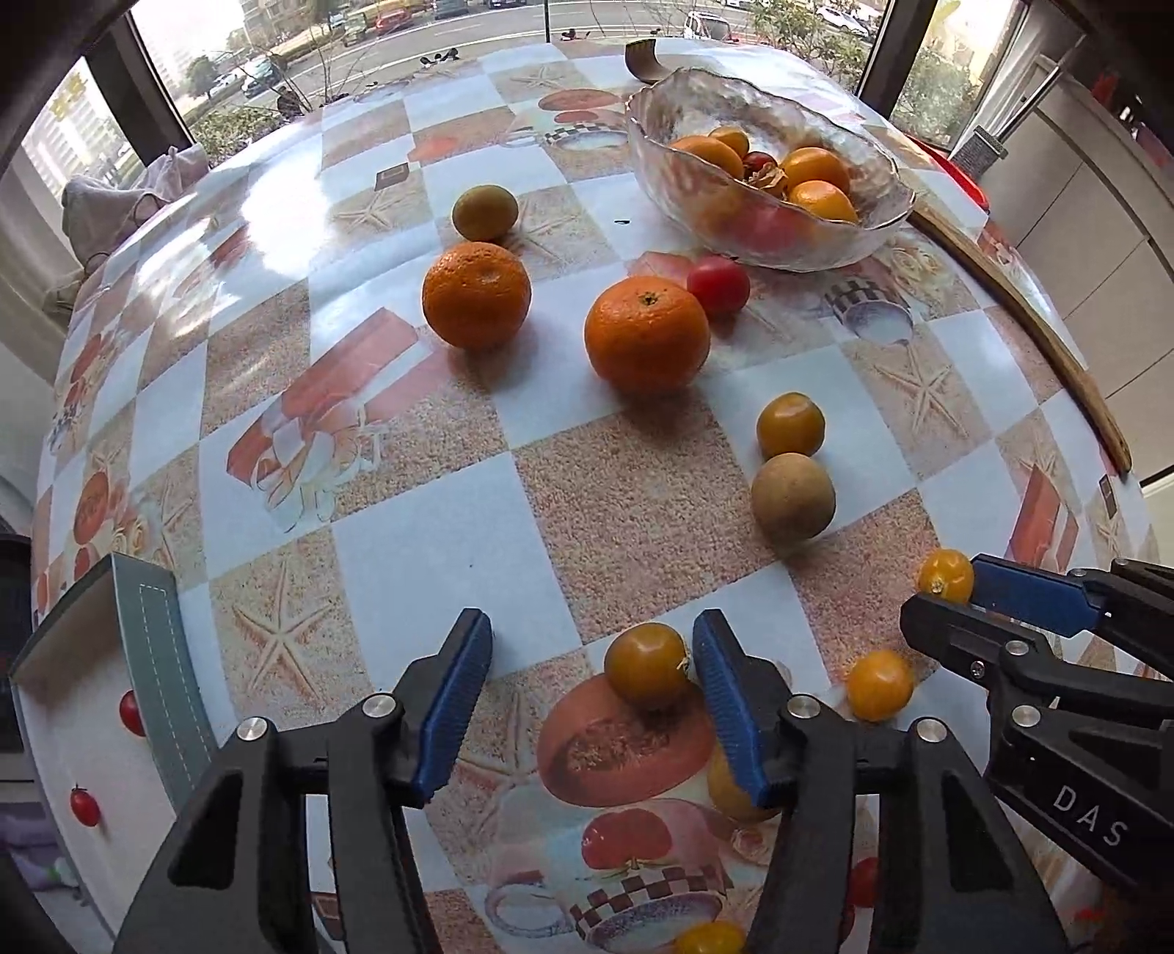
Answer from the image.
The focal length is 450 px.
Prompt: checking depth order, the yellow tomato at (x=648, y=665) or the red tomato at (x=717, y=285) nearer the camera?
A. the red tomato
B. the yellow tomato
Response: B. the yellow tomato

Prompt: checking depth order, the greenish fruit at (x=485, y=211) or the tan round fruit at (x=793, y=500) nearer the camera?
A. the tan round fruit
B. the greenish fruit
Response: A. the tan round fruit

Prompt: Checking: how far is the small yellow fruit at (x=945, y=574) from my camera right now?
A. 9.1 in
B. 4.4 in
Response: B. 4.4 in

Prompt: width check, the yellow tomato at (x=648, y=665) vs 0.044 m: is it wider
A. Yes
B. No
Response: B. No

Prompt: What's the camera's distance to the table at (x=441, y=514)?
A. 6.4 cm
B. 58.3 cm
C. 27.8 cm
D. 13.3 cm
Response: D. 13.3 cm

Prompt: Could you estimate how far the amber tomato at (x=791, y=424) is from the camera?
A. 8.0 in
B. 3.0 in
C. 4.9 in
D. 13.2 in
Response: C. 4.9 in

